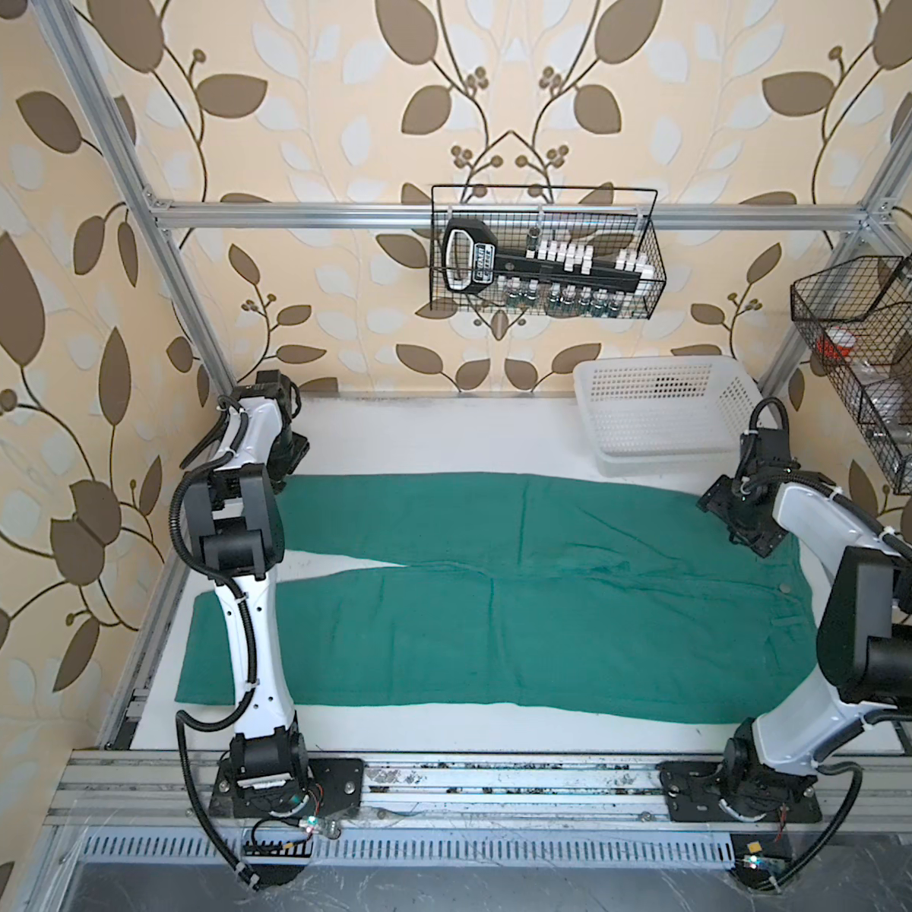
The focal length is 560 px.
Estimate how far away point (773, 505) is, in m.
0.68
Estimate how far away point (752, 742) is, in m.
0.66
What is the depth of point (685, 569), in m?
0.95
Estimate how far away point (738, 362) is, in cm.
118.8
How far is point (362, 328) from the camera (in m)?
1.13
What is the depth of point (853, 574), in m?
0.49
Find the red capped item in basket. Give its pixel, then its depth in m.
(834, 343), 0.826 m
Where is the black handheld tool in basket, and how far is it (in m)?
(473, 258), 0.861 m
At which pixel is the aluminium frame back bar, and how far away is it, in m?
(401, 216), 0.919 m
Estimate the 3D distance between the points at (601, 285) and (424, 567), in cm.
54.3
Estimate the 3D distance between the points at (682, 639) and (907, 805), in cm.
34.0
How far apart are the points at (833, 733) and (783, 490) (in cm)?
25.7
